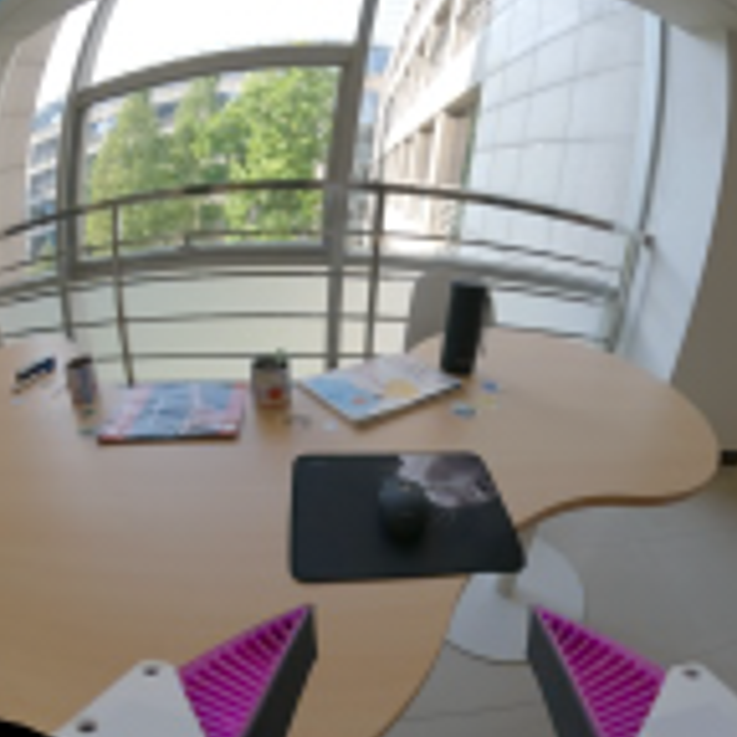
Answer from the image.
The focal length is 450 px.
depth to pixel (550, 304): 226 centimetres
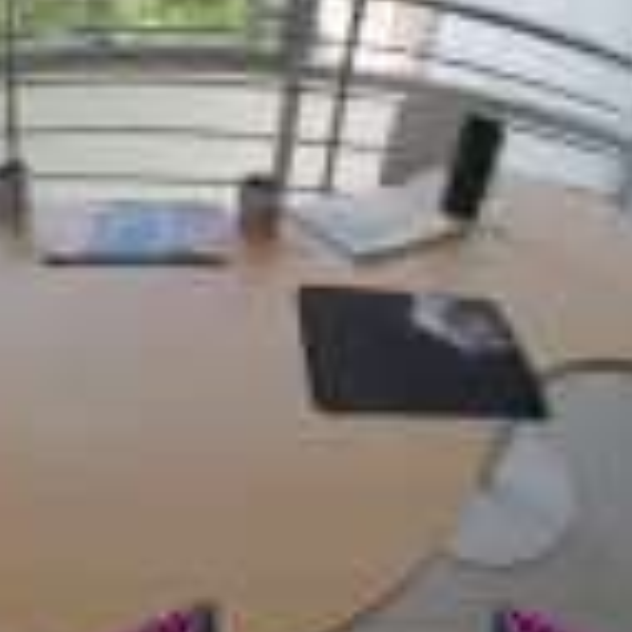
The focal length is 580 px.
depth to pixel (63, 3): 181 centimetres
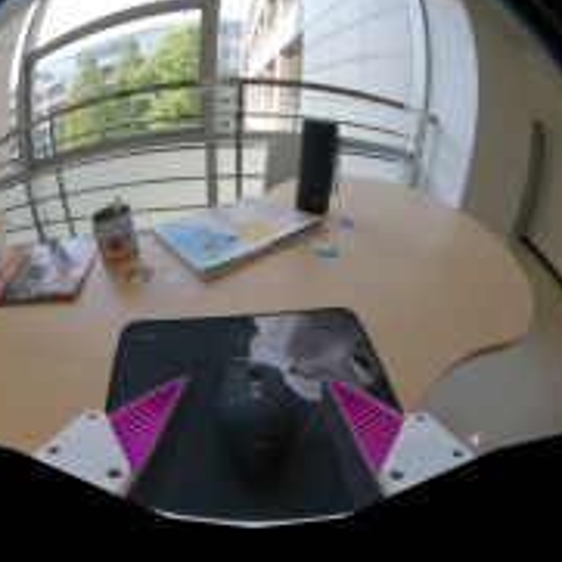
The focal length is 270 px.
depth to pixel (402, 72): 154 centimetres
